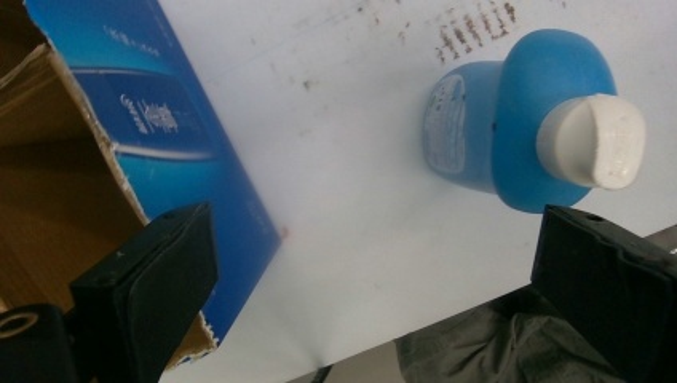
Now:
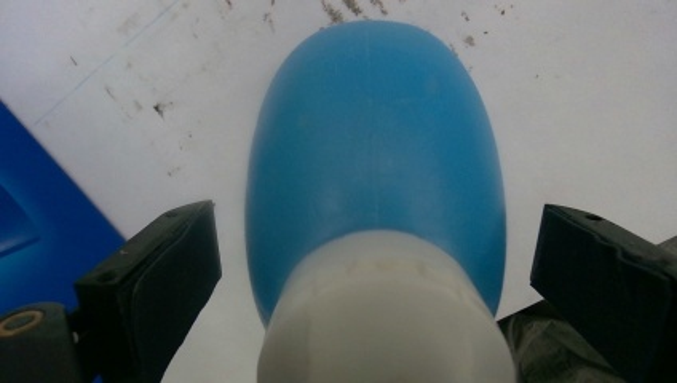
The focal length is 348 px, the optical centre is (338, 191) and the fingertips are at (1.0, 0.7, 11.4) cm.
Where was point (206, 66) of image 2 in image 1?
[350, 60]
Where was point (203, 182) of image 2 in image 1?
[326, 145]
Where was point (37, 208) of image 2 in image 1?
[213, 138]
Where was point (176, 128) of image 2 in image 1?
[316, 100]
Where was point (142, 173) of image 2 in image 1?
[280, 130]
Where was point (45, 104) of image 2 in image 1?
[220, 68]
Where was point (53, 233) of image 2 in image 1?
[222, 160]
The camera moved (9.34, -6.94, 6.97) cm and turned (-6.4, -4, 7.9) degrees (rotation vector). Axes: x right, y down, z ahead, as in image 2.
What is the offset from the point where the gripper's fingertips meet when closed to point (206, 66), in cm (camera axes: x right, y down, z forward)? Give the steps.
Same point in image 1: (350, 60)
Lens distortion: small
Without the rotation = (350, 60) rotated by (6.4, 4, -7.9) degrees = (354, 11)
Shift in x = 354 - 206 = 148 px
Pixels from centre = 354 - 338 = 16 px
Depth = (focal length * move right - pixels from centre * move ahead) / shift = (348 * 9.34 - 16 * 6.97) / 148 = (3250.32 - 111.52) / 148 = 3138.8 / 148 = 21.2 cm
Right of the camera = (x - centre x) * depth / focal length = (206 - 338) * 21.2 / 348 = -8.0 cm
Down from the camera = (y - centre y) * depth / focal length = (66 - 191) * 21.2 / 348 = -7.6 cm
Offset = (right, down, depth) - fingertips = (-8.0, -7.6, 21.2) - (1.0, 0.7, 11.4) = (-9.0, -8.3, 9.8) cm
Between the fingers? no
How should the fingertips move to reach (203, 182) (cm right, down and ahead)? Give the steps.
Same point in image 1: (326, 145)
Lens distortion: small
Without the rotation = (326, 145) rotated by (6.4, 4, -7.9) degrees = (341, 105)
Shift in x = 341 - 203 = 138 px
Pixels from centre = 341 - 338 = 3 px
Depth = (focal length * move right - pixels from centre * move ahead) / shift = (348 * 9.34 - 3 * 6.97) / 138 = (3250.32 - 20.91) / 138 = 3229.41 / 138 = 23.4 cm
Right of the camera = (x - centre x) * depth / focal length = (203 - 338) * 23.4 / 348 = -9.1 cm
Down from the camera = (y - centre y) * depth / focal length = (182 - 191) * 23.4 / 348 = -0.6 cm
Offset = (right, down, depth) - fingertips = (-9.1, -0.6, 23.4) - (1.0, 0.7, 11.4) = (-10.1, -1.3, 12.0) cm
Between the fingers? no
